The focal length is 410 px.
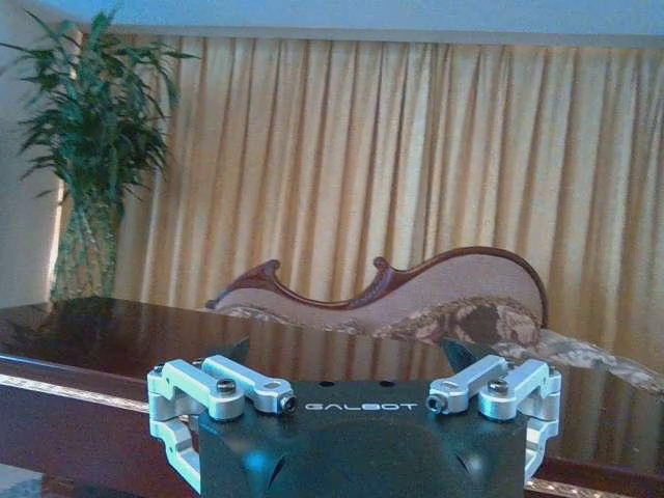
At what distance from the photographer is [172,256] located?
2.808 metres

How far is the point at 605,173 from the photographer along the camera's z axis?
2394 millimetres

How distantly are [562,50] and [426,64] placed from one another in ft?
2.677

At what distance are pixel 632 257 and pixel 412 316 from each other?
154.5 centimetres

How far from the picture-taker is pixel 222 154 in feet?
9.066

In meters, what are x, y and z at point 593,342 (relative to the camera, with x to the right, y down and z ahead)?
(1.560, 0.533, 2.358)

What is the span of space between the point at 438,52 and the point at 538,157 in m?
0.905

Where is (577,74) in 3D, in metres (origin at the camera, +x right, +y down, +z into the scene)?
(1.504, -1.072, 2.421)

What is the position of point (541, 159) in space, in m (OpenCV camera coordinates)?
(1.297, -0.565, 2.451)

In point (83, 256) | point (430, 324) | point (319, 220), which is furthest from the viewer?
point (319, 220)

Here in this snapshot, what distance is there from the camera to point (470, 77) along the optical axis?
8.274 ft

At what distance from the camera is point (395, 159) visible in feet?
8.386

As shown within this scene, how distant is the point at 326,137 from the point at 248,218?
74.4 cm

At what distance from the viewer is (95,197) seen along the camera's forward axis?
85.32 inches

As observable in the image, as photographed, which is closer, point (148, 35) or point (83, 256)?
point (83, 256)

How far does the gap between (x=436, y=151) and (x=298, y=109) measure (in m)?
0.942

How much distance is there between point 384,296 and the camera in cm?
205.0

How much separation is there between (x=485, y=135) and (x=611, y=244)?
0.973 metres

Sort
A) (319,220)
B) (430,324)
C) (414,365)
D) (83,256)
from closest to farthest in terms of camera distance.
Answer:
1. (414,365)
2. (430,324)
3. (83,256)
4. (319,220)

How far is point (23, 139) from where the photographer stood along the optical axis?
258.6 cm

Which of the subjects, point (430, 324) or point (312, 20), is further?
point (312, 20)

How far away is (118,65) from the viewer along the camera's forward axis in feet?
7.351

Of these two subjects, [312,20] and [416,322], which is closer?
[416,322]
